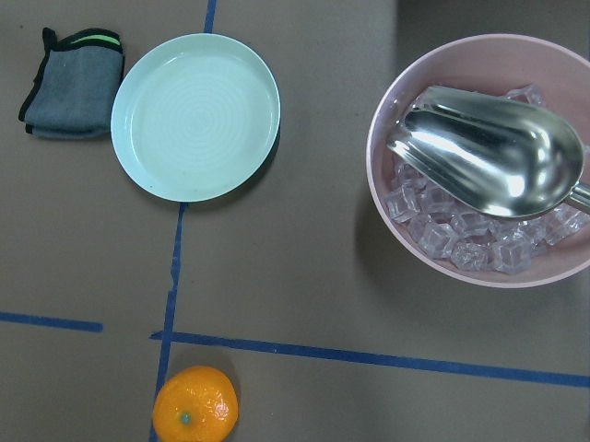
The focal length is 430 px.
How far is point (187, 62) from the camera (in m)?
0.48
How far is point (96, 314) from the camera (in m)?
0.45
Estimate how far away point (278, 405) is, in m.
0.41
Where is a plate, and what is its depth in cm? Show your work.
Pixel: (195, 117)
Edges: (133, 180), (257, 55)
Size in the image = √((257 - 133)² + (180 - 55)²) = 176 px
Physical size ≈ 18.8 cm
Distance = focal length · physical size / size in the image = 430 · 18.8 / 176 = 45.9 cm
